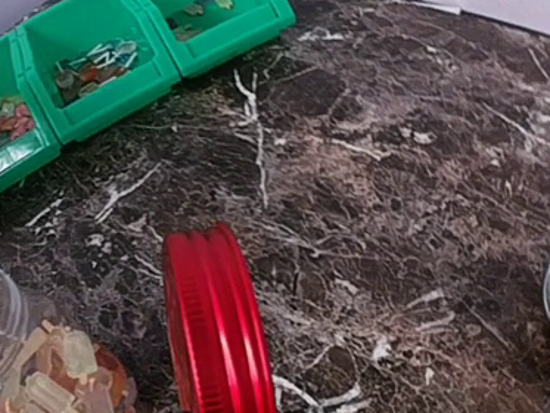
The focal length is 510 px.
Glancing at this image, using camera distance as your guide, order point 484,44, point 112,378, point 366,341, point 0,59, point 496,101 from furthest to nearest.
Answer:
1. point 0,59
2. point 484,44
3. point 496,101
4. point 366,341
5. point 112,378

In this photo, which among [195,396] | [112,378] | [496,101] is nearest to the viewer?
[195,396]

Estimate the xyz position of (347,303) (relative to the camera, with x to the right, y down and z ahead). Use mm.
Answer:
(43, 57, 295)

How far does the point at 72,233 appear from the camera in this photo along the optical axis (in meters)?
0.376

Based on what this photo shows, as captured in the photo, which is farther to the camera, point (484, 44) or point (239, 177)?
point (484, 44)

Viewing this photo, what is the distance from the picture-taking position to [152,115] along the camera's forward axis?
0.445 metres

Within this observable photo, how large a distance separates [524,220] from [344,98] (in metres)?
0.177

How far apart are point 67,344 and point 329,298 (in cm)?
15.2

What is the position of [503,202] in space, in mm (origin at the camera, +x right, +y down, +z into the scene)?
(151, -1, 311)

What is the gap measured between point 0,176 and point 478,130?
0.392 m

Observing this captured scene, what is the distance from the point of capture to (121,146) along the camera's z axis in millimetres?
429

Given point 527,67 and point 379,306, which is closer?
point 379,306

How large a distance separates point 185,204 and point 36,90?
0.558ft

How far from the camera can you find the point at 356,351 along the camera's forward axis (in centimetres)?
27.4

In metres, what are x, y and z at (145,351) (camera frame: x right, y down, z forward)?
(-0.080, 0.092, 0.301)

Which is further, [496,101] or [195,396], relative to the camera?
[496,101]

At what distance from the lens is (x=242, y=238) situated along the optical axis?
34.0 cm

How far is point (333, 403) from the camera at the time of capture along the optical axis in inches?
10.18

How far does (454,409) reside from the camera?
0.792ft

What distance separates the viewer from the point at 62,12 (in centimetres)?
48.3

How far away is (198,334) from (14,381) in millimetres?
174

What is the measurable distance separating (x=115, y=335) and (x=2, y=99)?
34.4 cm

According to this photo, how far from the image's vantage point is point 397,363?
265 millimetres
